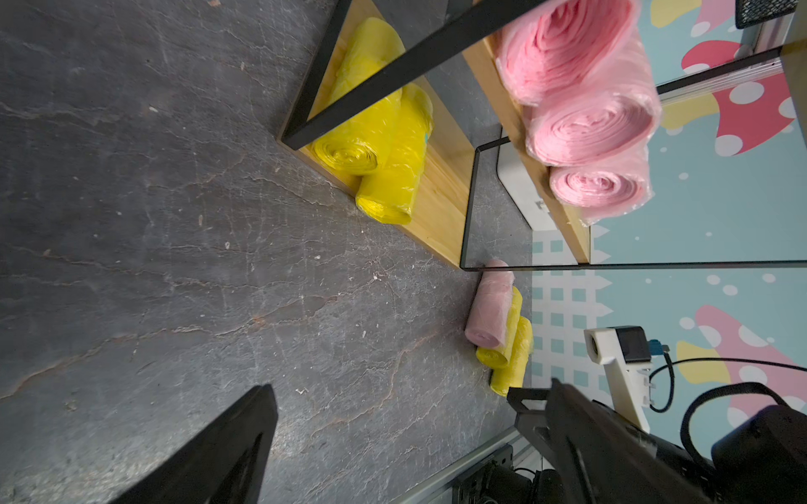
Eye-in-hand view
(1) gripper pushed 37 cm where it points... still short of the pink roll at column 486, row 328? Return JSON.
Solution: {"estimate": false}
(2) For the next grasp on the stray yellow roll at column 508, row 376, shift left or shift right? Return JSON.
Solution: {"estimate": "right"}
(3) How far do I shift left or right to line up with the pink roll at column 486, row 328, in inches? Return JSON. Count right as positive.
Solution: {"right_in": 4.5}
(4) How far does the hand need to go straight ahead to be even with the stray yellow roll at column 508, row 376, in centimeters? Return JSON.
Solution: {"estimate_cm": 25.4}
